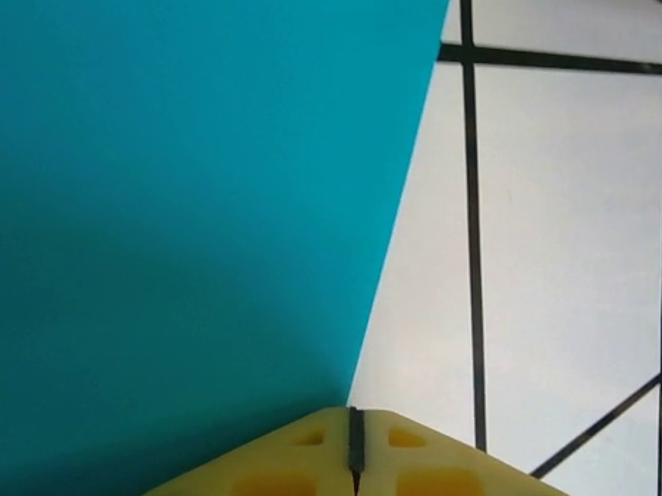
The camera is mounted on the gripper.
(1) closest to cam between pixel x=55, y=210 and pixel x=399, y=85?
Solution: pixel x=55, y=210
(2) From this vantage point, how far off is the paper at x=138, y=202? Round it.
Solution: 3 inches
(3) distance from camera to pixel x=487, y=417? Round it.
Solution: 5 inches
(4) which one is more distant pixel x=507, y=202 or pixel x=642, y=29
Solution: pixel x=642, y=29
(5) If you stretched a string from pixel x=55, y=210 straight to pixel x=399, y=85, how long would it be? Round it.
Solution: 2 inches
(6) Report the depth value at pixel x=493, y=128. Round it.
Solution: 5 inches
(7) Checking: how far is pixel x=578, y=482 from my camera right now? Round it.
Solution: 6 inches
